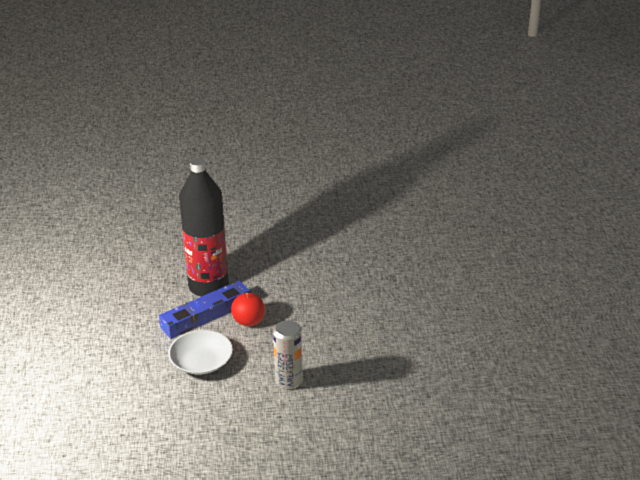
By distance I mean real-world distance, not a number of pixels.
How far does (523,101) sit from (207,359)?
52.23 inches

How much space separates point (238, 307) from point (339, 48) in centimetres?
133.5

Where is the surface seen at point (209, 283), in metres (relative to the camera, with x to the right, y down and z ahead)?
(-0.234, 0.092, 2.250)

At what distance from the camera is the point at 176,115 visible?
2.922 meters

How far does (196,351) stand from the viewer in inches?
83.59

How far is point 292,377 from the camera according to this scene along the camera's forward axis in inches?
79.39

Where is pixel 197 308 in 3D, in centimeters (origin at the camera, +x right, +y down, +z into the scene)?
(-25.1, 14.1, 218.2)

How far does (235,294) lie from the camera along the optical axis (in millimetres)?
2218

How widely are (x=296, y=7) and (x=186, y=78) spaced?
1.949 feet

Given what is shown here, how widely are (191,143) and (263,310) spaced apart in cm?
77.5

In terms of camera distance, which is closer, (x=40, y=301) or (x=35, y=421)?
(x=35, y=421)

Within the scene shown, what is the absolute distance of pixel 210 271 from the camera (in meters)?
2.233

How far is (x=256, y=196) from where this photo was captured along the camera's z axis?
2.588m

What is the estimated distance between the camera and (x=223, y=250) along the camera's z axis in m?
2.231

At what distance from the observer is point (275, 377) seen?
204.3 cm

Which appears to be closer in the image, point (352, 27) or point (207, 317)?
point (207, 317)

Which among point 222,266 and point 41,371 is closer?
point 41,371
